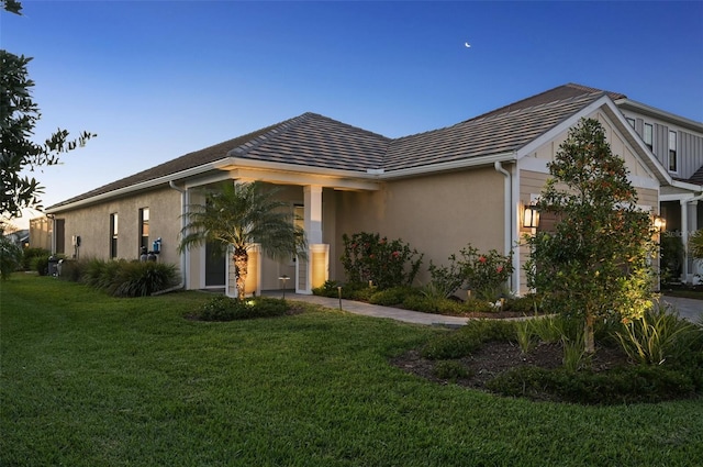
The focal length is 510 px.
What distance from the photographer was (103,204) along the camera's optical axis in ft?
64.1

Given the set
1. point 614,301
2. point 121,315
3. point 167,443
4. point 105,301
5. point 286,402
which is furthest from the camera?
point 105,301

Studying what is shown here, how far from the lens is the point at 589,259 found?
5.16 m

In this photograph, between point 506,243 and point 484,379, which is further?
point 506,243

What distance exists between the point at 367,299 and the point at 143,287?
5.46 meters

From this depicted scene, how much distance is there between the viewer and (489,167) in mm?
10664

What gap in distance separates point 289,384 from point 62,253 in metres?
26.0

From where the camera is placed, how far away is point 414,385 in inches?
179

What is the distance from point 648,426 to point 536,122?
8808mm

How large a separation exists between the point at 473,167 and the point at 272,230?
4.51 metres

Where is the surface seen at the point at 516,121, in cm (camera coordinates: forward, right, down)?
(1214, 396, -268)

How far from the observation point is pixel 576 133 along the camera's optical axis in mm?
5859

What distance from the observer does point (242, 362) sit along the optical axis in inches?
214

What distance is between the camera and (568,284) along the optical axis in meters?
5.11

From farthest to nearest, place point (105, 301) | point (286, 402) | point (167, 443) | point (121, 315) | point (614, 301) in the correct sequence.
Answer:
point (105, 301) → point (121, 315) → point (614, 301) → point (286, 402) → point (167, 443)

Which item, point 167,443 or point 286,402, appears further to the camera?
point 286,402

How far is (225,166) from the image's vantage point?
10.9 m

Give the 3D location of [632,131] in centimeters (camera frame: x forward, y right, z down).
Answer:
(1210, 670, -244)

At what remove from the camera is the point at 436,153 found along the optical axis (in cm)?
1230

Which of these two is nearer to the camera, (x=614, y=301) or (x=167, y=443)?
(x=167, y=443)

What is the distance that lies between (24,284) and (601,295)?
17403 millimetres

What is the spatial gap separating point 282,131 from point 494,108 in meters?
13.3

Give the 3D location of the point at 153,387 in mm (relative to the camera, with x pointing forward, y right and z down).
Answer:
(4570, -1788, 1387)
